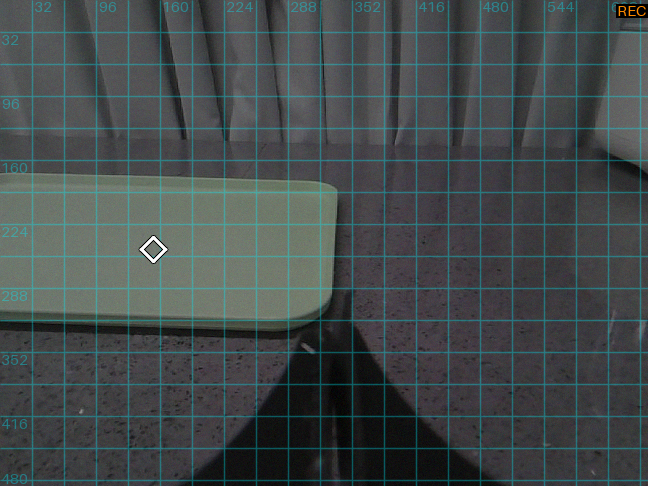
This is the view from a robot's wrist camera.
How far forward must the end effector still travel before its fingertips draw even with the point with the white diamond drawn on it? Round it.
26 centimeters
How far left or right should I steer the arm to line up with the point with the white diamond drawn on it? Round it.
Left: 13 centimeters
